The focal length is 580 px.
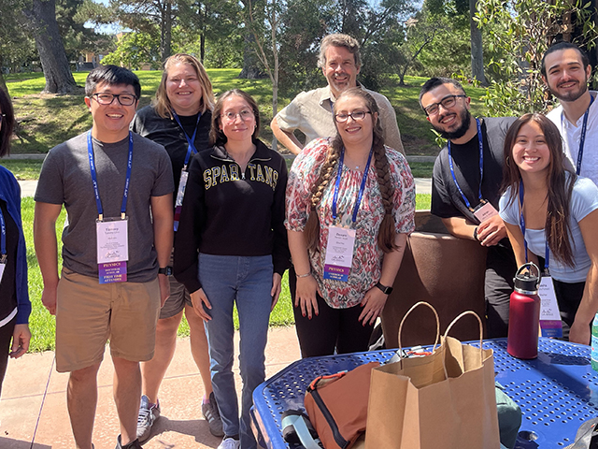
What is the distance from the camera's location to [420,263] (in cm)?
350

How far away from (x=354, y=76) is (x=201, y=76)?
1.05 meters

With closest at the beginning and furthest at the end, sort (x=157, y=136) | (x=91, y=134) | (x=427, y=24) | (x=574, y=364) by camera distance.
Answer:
(x=574, y=364) < (x=91, y=134) < (x=157, y=136) < (x=427, y=24)

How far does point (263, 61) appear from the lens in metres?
17.8

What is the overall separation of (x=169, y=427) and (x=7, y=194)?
5.51ft

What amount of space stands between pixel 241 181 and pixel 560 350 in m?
1.65

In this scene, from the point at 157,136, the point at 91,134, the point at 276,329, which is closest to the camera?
the point at 91,134

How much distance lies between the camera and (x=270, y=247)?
298 cm

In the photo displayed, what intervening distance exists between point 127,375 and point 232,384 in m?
0.54

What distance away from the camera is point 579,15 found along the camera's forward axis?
13.5ft

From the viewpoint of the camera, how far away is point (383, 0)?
21.9 metres

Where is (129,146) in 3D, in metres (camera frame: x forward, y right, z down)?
(2.85, -0.84, -0.38)

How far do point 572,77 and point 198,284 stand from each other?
229 centimetres

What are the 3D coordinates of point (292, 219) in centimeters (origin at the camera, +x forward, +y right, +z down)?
(287, -3, -3)

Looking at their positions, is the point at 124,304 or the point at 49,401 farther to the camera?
the point at 49,401

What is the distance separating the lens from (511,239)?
2915 millimetres

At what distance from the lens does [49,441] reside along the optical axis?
3.22 metres

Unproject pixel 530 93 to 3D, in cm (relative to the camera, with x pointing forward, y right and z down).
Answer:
(449, 180, -102)

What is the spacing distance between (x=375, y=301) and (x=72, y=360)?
1498 mm

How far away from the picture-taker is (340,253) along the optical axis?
2.80 metres

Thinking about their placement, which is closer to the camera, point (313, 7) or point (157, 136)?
point (157, 136)

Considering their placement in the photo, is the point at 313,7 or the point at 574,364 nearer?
the point at 574,364

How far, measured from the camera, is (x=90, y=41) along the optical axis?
39676 millimetres
